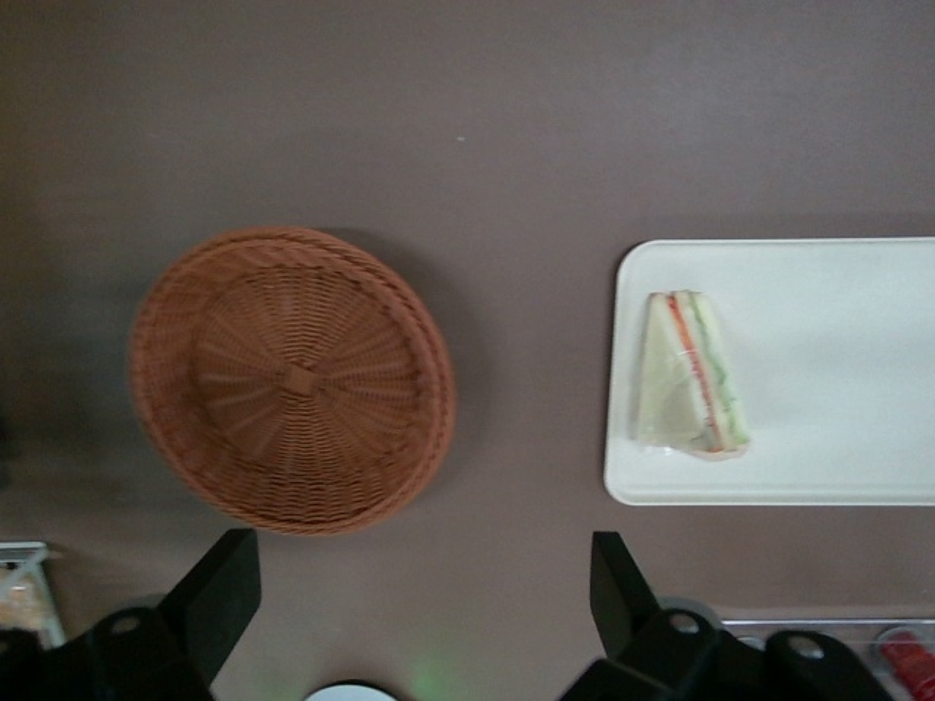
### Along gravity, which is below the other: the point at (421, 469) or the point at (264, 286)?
the point at (264, 286)

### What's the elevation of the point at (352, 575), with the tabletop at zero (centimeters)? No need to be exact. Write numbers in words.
zero centimetres

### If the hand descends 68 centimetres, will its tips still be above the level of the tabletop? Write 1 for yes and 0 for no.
0

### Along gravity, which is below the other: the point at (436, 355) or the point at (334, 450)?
the point at (334, 450)

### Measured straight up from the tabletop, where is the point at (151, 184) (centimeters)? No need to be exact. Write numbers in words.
zero centimetres

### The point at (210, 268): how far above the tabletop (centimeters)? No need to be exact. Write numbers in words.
four centimetres

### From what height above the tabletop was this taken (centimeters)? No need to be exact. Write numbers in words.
fifty-two centimetres

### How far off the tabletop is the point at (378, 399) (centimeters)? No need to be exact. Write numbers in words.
two centimetres

